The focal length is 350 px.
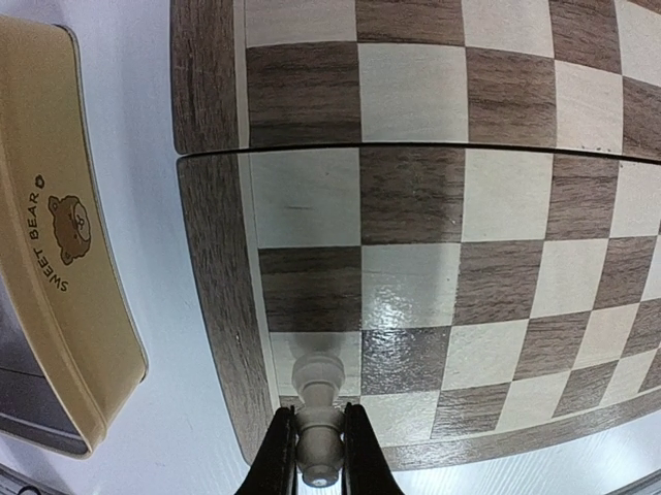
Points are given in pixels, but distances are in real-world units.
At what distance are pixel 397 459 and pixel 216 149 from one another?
14.6cm

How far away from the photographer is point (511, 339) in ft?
0.368

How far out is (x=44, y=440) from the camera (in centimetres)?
10.9

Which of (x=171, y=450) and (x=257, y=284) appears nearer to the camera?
(x=257, y=284)

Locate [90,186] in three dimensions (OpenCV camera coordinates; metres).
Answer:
(-0.095, -0.023, 0.123)

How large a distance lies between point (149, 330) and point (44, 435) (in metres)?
0.078

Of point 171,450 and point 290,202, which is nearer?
point 290,202

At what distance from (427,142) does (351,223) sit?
0.032 meters

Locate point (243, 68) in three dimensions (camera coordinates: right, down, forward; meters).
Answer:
(-0.022, -0.048, 0.088)

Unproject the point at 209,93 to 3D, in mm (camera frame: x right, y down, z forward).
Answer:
(-32, -42, 91)

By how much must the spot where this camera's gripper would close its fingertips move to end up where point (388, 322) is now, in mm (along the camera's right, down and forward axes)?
(22, -27, 18)

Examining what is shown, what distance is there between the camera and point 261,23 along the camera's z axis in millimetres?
84

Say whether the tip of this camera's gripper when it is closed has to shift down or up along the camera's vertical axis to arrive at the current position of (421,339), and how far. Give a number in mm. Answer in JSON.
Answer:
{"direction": "up", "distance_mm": 19}

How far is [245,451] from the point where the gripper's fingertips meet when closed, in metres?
0.070

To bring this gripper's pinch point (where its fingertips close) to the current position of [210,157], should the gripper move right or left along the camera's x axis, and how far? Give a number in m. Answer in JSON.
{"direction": "left", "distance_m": 0.032}

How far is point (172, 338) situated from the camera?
14.8cm

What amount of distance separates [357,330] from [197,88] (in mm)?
90

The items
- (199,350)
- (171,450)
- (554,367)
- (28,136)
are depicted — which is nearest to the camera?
(28,136)

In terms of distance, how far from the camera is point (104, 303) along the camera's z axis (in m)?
0.127

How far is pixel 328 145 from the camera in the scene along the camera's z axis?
0.094 metres

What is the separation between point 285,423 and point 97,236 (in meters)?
0.107

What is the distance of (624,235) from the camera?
0.097 meters

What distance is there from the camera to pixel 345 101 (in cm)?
9.0

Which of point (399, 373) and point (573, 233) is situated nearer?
point (573, 233)

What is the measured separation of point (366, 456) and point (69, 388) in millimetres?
105

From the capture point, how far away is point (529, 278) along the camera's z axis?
0.342 ft

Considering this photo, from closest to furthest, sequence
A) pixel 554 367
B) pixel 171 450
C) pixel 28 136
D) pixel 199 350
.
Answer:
pixel 28 136
pixel 554 367
pixel 199 350
pixel 171 450
